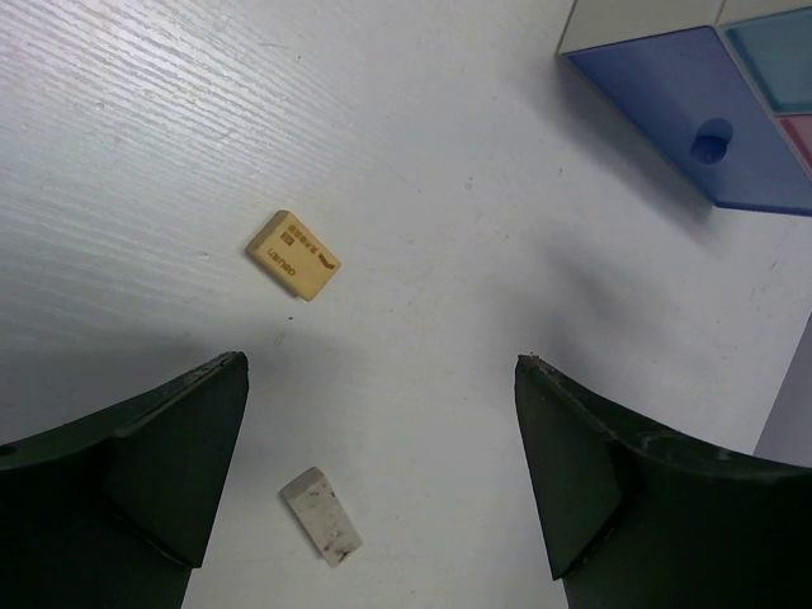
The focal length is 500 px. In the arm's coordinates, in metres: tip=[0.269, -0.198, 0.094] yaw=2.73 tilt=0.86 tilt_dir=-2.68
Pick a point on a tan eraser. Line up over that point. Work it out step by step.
Tan eraser: pixel (286, 248)
Where the gripper would land: (272, 307)
Error right in the image ≈ 0.002 m
Error up in the image ≈ 0.027 m
Image right, in the arm's axes = (cos(yaw), sin(yaw)) = (cos(2.73), sin(2.73)) = (-0.916, 0.400)
Image up, in the arm's axes = (-sin(yaw), cos(yaw)) = (-0.400, -0.916)
Move = error right * image right + error up * image up = 0.002 * (-0.916, 0.400) + 0.027 * (-0.400, -0.916) = (-0.013, -0.024) m
Target = tip + move = (0.269, -0.198) + (-0.013, -0.024) = (0.256, -0.222) m
Length of the move = sqrt((-0.013)^2 + (-0.024)^2) = 0.027 m
Lined up already (within 0.02 m)? 0.027 >= 0.02, so no
